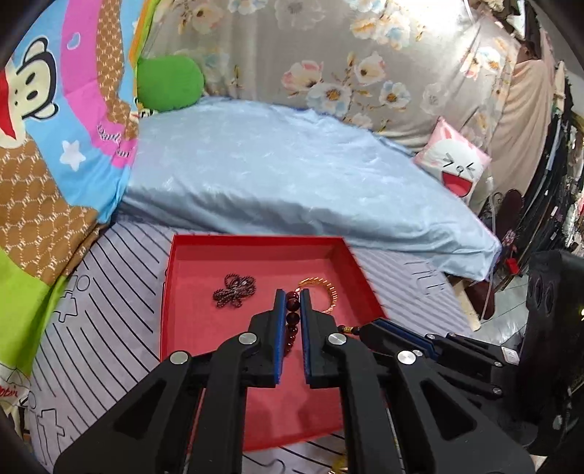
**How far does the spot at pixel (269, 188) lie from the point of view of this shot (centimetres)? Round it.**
The depth is 41 cm.

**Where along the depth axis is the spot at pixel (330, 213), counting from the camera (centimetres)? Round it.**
Roughly 41 cm from the viewpoint.

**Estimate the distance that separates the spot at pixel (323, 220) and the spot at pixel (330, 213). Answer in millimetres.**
About 19 mm.

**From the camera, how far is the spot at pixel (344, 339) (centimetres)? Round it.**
Its depth is about 8 cm.

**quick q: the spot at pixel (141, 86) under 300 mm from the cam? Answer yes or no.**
No.

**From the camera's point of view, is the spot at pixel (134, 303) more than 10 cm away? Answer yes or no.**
Yes.

